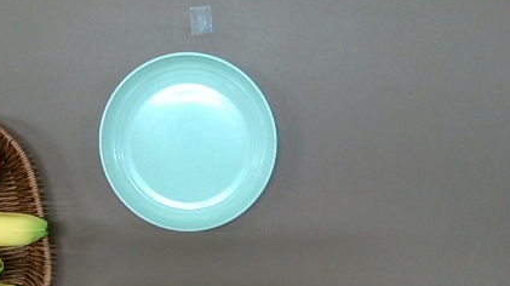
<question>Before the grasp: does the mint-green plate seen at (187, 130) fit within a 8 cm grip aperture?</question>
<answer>nope</answer>
